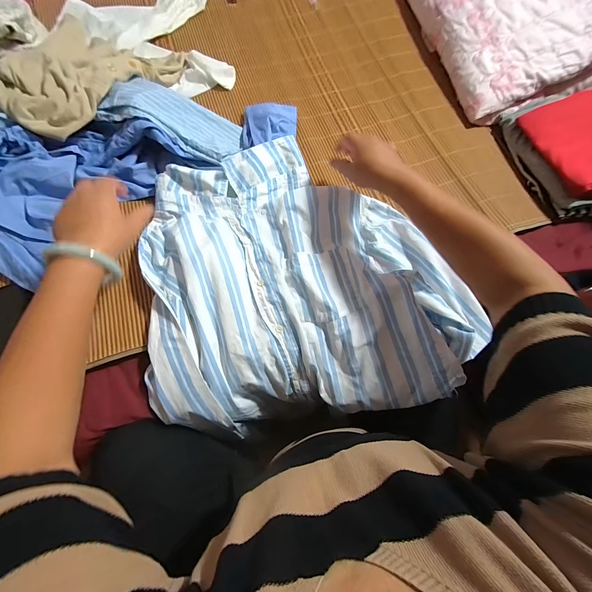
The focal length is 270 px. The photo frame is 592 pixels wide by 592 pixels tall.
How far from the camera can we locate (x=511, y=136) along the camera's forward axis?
1.943 feet

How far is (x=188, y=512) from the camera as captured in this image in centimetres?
36.6

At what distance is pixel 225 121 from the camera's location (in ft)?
1.792

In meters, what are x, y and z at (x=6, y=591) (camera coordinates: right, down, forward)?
(-0.180, 0.184, 0.167)

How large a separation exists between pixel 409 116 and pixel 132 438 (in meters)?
0.834

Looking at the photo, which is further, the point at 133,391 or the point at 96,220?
the point at 133,391

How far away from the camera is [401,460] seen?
0.894 feet

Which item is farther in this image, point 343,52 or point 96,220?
point 343,52

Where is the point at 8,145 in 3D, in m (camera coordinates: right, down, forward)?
(-0.497, -0.259, 0.464)

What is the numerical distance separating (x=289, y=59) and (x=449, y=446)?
2.978ft

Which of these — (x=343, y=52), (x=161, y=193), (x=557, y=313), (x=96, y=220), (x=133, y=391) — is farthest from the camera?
(x=343, y=52)

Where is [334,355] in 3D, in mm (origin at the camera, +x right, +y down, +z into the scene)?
(65, 100, 454)

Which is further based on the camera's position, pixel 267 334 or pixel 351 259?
pixel 351 259

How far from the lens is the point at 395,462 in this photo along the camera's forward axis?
270mm

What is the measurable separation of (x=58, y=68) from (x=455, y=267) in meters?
0.739

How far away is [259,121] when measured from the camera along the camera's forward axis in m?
0.547

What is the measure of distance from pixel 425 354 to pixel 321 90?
655 mm

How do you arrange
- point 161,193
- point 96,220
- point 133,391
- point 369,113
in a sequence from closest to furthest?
point 96,220
point 133,391
point 161,193
point 369,113

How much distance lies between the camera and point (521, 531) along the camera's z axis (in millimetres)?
183

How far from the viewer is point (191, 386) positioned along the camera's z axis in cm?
39.7

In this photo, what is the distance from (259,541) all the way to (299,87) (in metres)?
0.827

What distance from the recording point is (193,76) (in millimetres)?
622

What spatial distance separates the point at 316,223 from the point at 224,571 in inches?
18.09
